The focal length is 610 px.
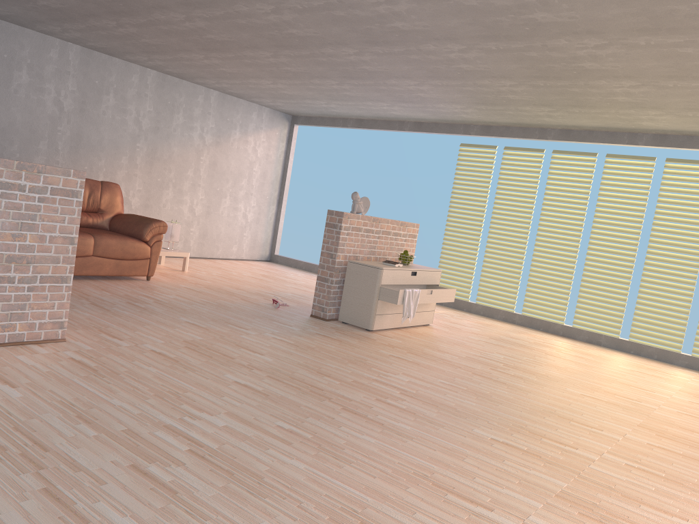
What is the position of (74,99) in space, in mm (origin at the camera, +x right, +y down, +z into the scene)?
(-3265, -1930, 7176)

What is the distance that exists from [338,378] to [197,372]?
91cm

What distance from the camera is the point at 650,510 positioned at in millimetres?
2671

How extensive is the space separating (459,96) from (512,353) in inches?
109

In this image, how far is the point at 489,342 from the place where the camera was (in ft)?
19.9

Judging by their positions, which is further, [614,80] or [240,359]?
[614,80]

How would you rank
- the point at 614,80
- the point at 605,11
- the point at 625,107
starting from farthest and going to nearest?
1. the point at 625,107
2. the point at 614,80
3. the point at 605,11

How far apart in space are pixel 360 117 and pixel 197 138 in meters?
2.39

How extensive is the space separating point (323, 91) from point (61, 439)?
5810 millimetres

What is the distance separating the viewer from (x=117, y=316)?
463cm

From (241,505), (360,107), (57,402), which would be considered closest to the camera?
(241,505)

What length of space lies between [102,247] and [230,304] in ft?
4.52

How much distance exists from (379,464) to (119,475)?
42.8 inches

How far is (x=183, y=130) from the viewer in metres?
8.46

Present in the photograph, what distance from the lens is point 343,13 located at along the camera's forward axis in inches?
172

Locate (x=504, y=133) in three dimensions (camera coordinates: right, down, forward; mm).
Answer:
(1998, -1663, 7821)

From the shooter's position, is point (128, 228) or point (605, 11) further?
point (128, 228)

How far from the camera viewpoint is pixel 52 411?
2.68 metres

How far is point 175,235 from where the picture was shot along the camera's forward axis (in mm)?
7518

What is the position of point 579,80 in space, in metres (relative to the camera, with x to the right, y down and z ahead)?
(1.94, -1.53, 5.10)

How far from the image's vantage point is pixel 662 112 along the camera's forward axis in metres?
5.74

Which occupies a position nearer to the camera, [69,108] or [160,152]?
[69,108]

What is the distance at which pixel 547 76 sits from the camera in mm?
5142
